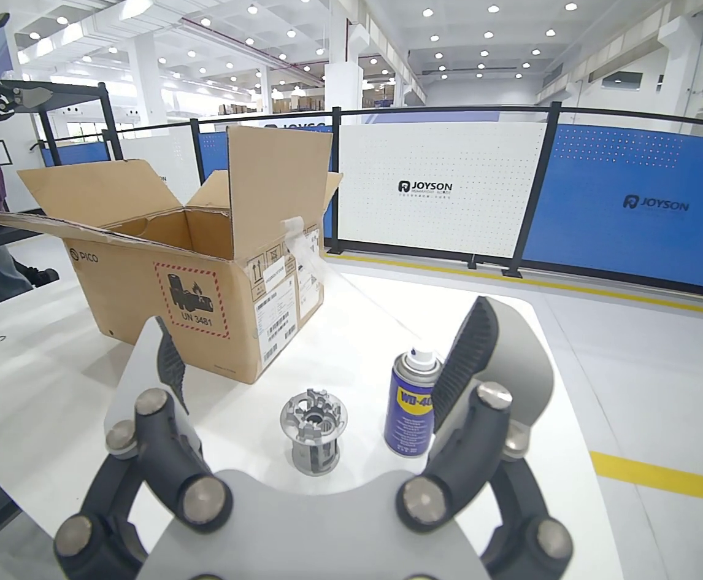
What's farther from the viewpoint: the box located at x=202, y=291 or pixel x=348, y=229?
pixel x=348, y=229

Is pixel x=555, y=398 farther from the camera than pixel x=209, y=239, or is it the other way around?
pixel x=209, y=239

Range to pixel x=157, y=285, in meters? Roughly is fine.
~0.32 m

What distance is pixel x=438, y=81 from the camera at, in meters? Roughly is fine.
~6.14 m

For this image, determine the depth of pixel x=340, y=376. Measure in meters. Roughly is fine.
~0.37 m

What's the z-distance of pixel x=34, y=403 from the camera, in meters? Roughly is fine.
~0.30 m

